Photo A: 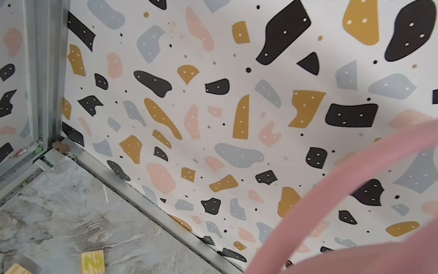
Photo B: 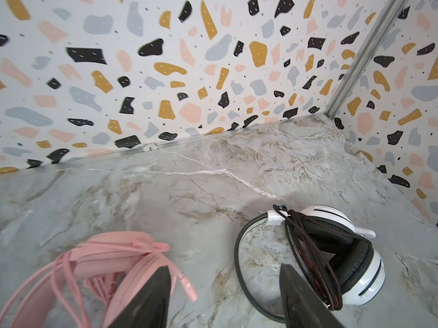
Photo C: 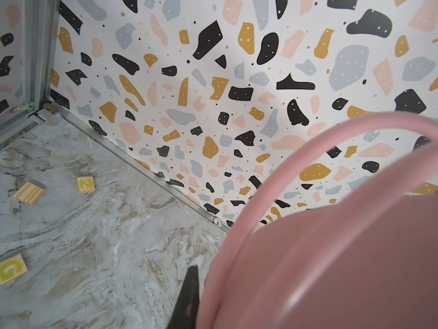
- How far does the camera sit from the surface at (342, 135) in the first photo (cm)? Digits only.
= 29.1
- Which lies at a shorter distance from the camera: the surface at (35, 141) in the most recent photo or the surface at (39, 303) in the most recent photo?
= surface at (39, 303) in the most recent photo
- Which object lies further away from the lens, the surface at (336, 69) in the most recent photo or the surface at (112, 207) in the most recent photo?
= surface at (112, 207) in the most recent photo
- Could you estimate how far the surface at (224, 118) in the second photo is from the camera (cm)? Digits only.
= 53.9
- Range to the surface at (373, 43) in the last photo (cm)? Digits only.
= 28.5
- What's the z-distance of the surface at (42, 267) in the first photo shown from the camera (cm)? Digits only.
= 34.4
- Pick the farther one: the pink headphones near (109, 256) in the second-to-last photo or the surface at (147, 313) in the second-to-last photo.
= pink headphones near (109, 256) in the second-to-last photo
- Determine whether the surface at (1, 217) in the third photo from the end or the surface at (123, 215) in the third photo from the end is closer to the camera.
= surface at (1, 217) in the third photo from the end
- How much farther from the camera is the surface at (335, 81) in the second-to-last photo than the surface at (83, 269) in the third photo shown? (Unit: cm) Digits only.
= 25.5
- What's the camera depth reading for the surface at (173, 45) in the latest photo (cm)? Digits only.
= 31.8
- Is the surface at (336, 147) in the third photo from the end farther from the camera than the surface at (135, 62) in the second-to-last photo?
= no
